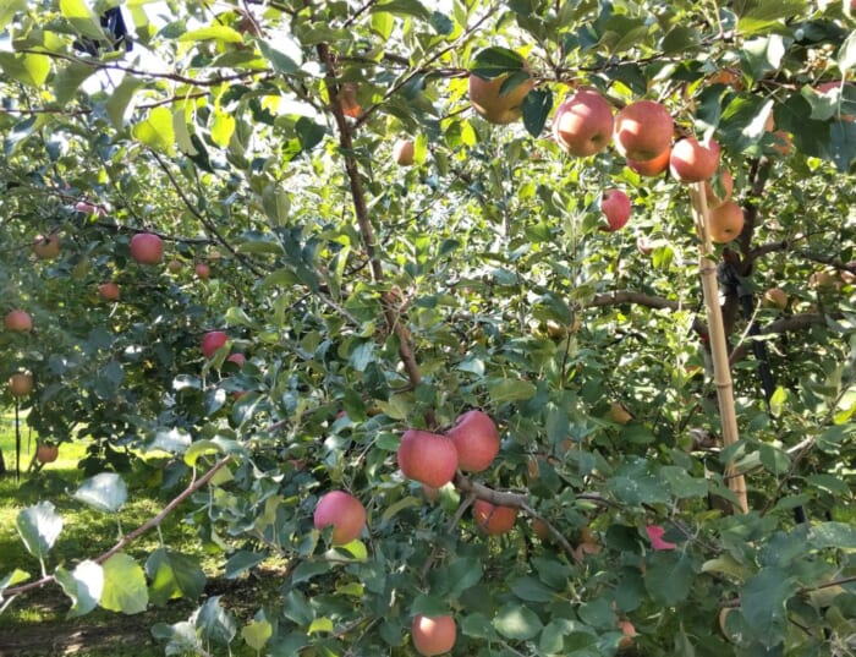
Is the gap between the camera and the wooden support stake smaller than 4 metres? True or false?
true
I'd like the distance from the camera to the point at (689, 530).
1.27 metres
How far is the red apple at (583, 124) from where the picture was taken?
1.37 metres
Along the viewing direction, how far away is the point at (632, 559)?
1.28 metres
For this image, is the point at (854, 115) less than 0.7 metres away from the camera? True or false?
false
